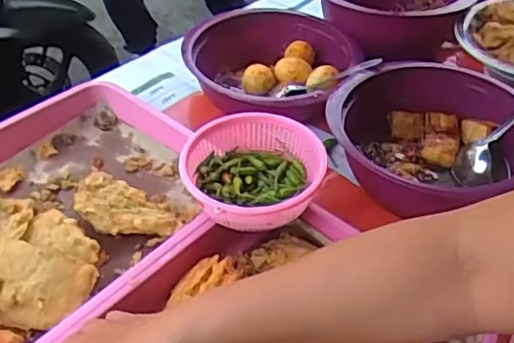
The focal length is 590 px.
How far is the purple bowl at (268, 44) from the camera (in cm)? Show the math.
Endpoints: (181, 41), (360, 62)
Physical span ≈ 23.8 cm
Span in the image = √((360 - 181)² + (62 - 41)²) = 180 px
Depth = focal length · physical span / span in the image = 590 · 23.8 / 180 = 78.0 cm
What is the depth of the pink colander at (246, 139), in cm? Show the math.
Endpoints: (177, 167), (327, 167)
Physical span ≈ 14.6 cm
Span in the image = 327 - 177 = 150 px
Depth = focal length · physical span / span in the image = 590 · 14.6 / 150 = 57.4 cm
